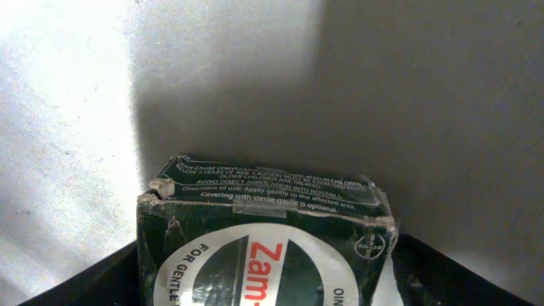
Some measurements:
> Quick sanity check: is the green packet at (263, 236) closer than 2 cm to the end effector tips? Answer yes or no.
no
